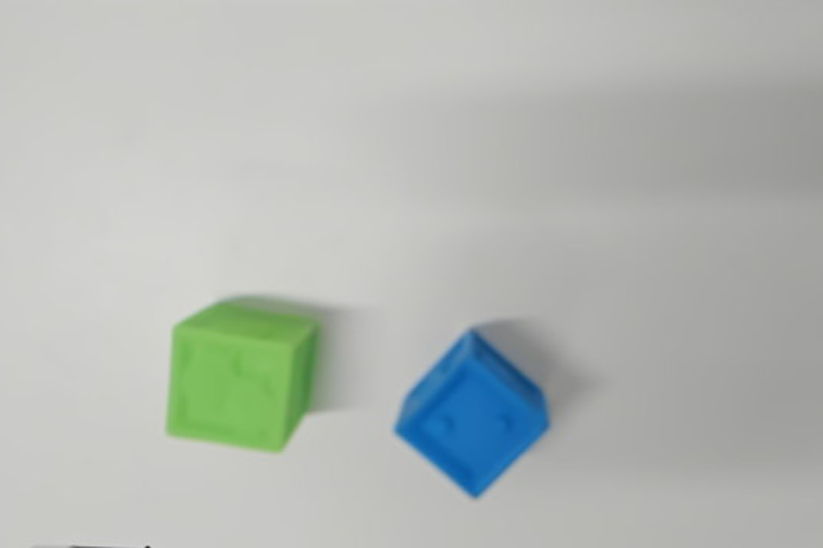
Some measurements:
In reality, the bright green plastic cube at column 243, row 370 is 7.0 centimeters wide.
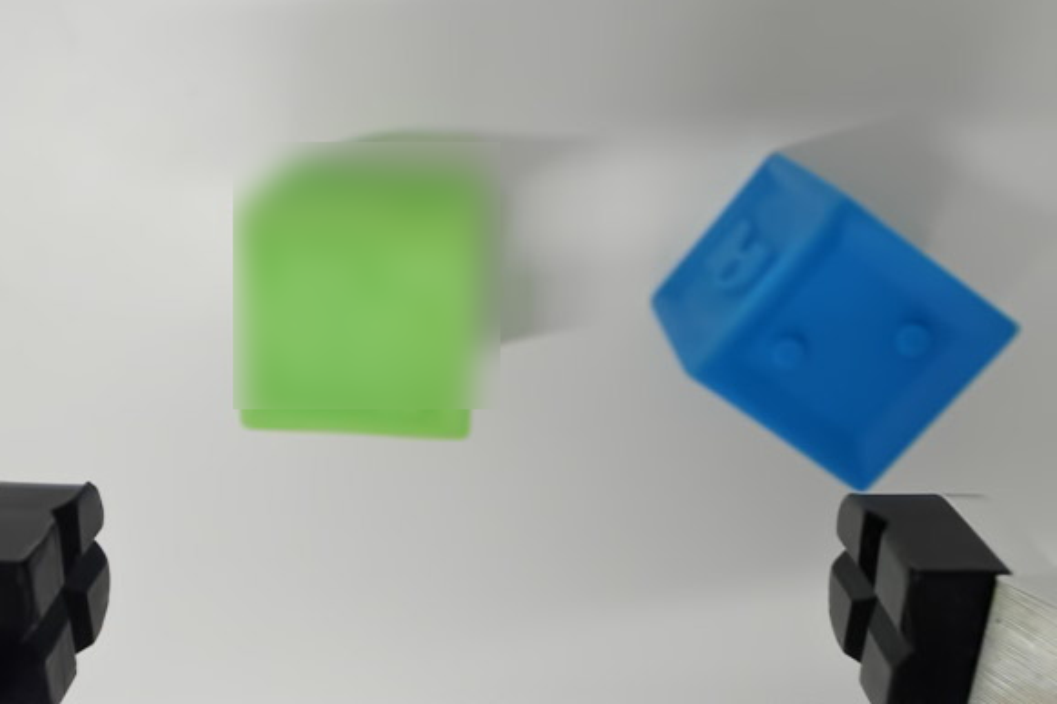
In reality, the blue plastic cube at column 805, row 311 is 7.3 centimeters wide.
